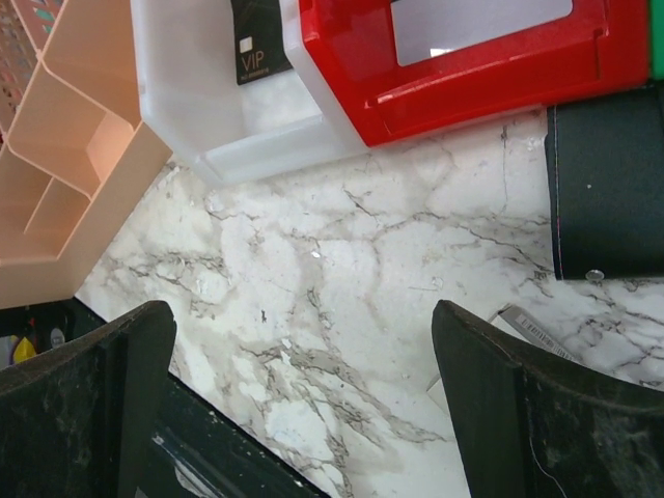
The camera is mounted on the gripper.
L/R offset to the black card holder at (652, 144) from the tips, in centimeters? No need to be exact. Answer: right 14
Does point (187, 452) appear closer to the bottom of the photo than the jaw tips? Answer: yes
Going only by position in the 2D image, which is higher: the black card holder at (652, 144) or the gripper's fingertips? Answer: the black card holder at (652, 144)
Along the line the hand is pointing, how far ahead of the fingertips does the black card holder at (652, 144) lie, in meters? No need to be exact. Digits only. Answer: 0.06
